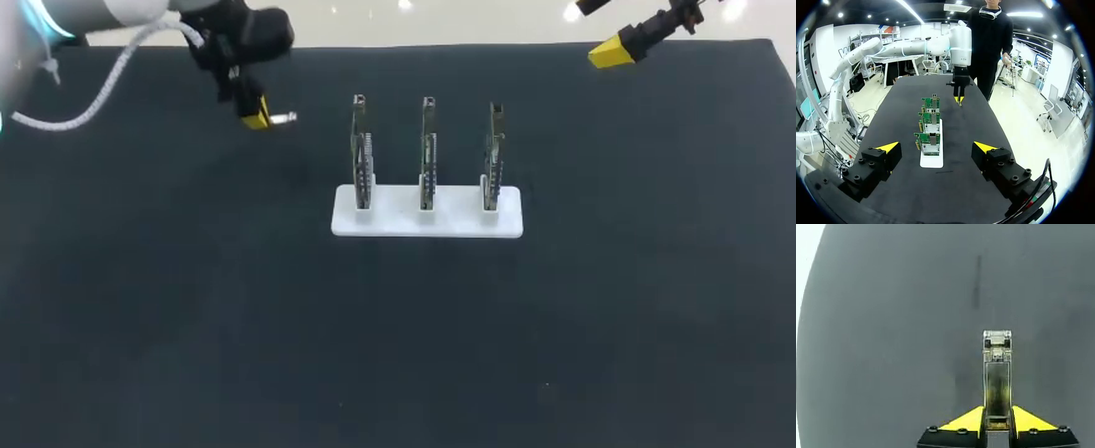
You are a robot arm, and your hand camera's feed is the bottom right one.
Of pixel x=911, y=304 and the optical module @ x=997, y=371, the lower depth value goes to the optical module @ x=997, y=371.
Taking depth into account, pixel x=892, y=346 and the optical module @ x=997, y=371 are 8.1 cm apart.
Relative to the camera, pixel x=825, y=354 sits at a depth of 17.1 cm.
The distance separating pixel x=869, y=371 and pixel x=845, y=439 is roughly 6.8 cm.
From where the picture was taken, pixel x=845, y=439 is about 15.6 cm away.
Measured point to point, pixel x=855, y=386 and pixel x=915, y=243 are 12.3 cm apart.
